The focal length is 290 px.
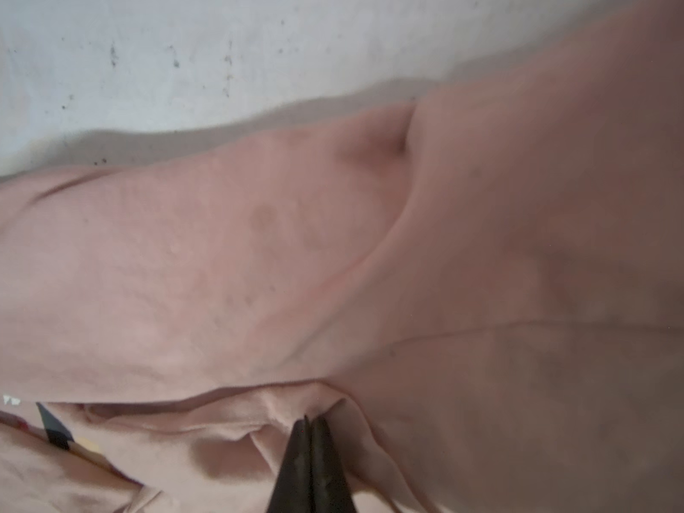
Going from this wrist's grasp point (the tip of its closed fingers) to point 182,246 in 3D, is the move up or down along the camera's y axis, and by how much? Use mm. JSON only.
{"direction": "up", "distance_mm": 58}

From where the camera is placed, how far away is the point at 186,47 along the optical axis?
94 millimetres

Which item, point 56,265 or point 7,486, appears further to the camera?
point 7,486

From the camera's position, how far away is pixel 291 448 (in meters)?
0.075

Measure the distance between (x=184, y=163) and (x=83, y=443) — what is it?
0.157 meters

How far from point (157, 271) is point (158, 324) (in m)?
0.018

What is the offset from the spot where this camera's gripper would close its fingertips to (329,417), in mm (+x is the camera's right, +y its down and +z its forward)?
(7, -3, 6)

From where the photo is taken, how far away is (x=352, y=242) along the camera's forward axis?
3.31 inches

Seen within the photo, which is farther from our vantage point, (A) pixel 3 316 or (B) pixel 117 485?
(B) pixel 117 485

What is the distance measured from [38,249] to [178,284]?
5.3 centimetres

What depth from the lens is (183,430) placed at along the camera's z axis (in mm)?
104

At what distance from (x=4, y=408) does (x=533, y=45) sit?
0.921 ft

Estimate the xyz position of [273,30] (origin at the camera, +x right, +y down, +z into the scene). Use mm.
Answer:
(-22, -64, 89)

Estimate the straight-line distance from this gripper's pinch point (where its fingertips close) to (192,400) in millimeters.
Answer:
51

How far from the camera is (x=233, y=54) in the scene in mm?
92

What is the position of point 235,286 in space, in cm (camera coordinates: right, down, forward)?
(-3.4, 0.9, 8.8)

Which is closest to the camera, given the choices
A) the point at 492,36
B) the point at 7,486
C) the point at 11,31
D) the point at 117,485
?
the point at 492,36

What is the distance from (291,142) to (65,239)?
0.268 ft

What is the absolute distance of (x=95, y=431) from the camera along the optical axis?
111 mm

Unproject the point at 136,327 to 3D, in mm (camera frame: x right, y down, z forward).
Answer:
(-74, 24, 94)

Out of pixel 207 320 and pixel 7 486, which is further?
pixel 7 486

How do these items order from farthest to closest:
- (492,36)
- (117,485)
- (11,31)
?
(117,485), (11,31), (492,36)

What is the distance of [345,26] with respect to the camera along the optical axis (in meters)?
0.086

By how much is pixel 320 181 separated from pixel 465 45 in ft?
0.166

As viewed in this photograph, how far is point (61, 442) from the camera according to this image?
137 mm

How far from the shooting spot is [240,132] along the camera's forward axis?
9.6cm

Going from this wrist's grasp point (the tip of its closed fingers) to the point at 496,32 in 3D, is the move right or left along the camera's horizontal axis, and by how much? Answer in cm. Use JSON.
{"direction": "right", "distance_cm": 5.1}
